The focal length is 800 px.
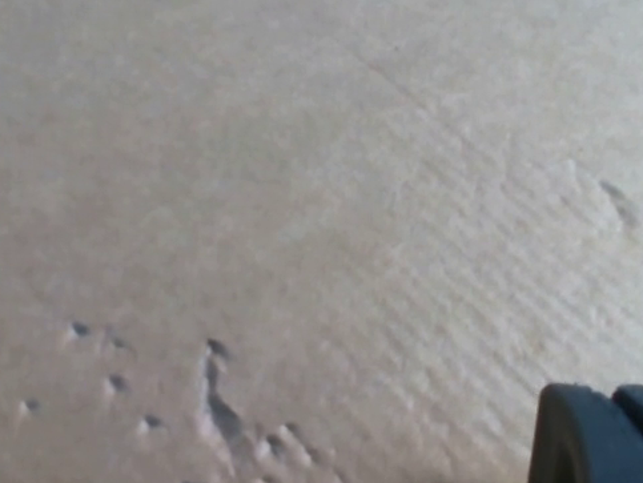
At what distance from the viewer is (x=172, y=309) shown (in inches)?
4.69

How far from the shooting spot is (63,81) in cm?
14.2

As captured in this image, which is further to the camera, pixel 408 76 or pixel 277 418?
pixel 408 76

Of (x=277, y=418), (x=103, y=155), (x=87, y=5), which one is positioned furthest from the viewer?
(x=87, y=5)

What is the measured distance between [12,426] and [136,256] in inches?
1.26

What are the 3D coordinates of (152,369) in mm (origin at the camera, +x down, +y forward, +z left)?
(18, 113, 24)

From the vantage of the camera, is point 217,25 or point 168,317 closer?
point 168,317

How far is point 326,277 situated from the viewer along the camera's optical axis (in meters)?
0.129

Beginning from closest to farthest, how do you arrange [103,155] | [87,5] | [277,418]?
[277,418] → [103,155] → [87,5]

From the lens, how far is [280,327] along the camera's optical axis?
12.2 cm

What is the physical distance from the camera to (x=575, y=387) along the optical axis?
11.7 centimetres

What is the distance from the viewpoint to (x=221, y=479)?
0.105 m

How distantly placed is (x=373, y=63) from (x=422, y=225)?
0.041 meters

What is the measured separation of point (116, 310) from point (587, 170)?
95mm

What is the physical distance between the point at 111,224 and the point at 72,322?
1.9cm

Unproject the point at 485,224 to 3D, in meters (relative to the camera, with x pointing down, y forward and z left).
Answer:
(-0.003, 0.145, -0.029)

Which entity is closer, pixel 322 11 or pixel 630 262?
pixel 630 262

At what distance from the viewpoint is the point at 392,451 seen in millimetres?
114

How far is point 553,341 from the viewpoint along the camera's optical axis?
133 millimetres

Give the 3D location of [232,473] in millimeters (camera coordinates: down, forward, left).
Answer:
(31, 106, 12)

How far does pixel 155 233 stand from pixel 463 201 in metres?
0.056

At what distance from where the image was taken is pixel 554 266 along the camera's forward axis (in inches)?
5.61

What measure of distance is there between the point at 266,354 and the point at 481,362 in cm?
3.4
